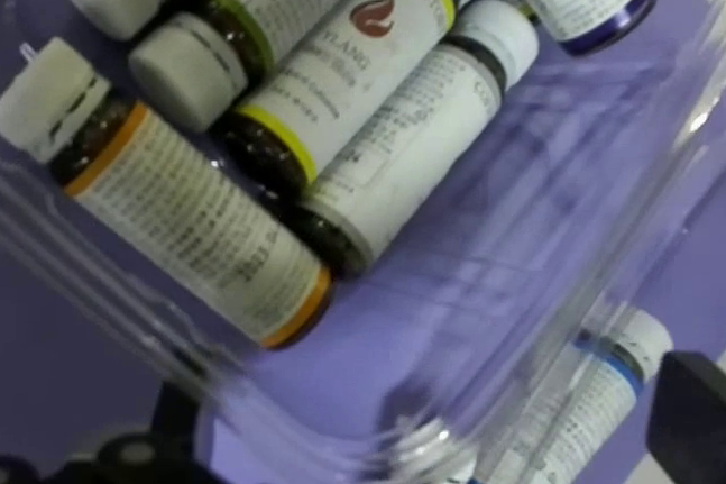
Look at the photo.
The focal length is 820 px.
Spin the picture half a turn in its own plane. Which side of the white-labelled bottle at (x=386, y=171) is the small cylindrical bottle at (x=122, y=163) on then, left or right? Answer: right
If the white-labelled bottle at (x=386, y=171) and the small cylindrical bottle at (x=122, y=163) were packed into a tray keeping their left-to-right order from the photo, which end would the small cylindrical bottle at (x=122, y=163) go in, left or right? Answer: left
